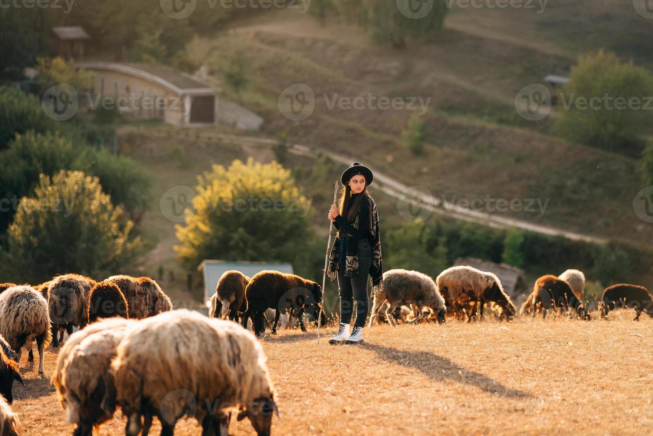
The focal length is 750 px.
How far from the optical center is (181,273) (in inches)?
1980

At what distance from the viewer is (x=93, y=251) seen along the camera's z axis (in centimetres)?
4216

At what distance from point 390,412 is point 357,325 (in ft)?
12.1

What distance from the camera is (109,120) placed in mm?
66188

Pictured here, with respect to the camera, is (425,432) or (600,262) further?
(600,262)

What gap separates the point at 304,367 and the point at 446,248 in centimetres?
4396

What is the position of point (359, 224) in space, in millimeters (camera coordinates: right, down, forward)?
(517, 94, 11727)

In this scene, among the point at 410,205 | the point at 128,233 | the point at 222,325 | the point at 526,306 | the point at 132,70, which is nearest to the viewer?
the point at 222,325

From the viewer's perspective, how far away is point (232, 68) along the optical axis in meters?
76.6

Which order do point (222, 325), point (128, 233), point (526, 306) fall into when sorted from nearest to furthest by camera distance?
point (222, 325) → point (526, 306) → point (128, 233)

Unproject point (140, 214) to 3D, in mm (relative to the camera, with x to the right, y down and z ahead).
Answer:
(-13678, -246, 55031)

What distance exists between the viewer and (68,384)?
780cm

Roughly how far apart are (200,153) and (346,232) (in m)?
55.0

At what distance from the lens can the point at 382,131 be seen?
7750 cm

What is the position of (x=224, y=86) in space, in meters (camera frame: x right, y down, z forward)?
(-10.54, -13.61, 77.25)

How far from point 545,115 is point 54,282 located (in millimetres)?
70948

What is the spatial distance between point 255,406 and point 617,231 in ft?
180

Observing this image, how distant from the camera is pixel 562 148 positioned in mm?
68625

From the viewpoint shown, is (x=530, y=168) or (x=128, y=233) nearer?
(x=128, y=233)

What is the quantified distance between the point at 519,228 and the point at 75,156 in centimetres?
3273

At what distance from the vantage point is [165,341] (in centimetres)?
713

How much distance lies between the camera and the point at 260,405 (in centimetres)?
777

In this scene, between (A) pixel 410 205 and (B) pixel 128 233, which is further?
(A) pixel 410 205
